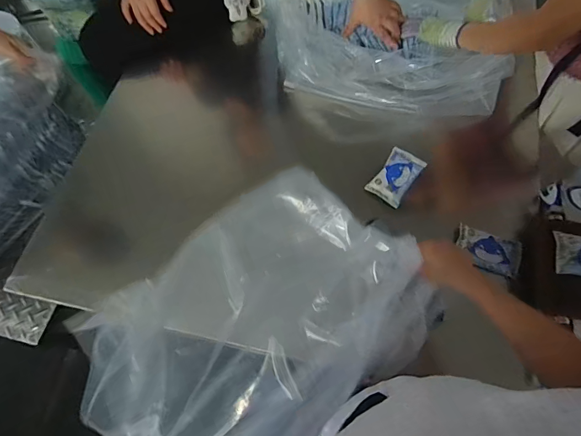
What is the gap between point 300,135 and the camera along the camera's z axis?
1.033m

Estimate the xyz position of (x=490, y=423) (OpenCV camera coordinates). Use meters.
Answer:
(0.133, 0.136, 0.241)

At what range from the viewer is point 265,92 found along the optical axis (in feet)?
3.393

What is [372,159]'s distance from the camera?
0.952m

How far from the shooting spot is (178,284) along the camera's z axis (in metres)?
0.733

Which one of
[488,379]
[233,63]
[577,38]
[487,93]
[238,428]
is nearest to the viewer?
[238,428]

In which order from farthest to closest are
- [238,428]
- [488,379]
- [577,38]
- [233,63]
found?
[233,63]
[577,38]
[488,379]
[238,428]

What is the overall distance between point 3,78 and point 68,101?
1.062 meters

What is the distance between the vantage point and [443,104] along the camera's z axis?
98.9 cm

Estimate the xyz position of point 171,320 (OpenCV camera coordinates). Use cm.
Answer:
(-22.3, 19.5, 72.6)

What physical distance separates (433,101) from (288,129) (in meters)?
0.401

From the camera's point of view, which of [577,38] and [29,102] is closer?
[577,38]

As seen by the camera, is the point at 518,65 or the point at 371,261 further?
the point at 518,65

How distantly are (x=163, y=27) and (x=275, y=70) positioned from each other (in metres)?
0.322

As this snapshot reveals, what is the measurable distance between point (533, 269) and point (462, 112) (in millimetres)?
446

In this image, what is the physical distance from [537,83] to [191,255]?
1.006m

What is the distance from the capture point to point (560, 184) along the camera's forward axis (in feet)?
2.632

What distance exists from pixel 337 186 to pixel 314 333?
50.7 centimetres

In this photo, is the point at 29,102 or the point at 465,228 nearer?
the point at 465,228

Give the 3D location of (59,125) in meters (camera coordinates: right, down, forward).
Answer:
(-0.649, -0.262, 1.100)

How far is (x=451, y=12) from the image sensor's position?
102.6cm

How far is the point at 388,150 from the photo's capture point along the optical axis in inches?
37.03

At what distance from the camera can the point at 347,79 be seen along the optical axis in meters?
0.912
